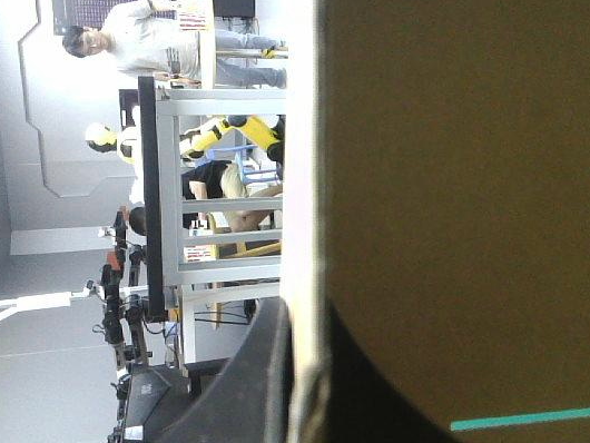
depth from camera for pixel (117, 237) 2.32 m.
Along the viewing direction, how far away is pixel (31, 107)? 4.88 m.
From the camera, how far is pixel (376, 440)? 0.07 m.
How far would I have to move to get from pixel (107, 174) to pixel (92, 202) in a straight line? 0.32 m.
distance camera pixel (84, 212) 5.34 m.
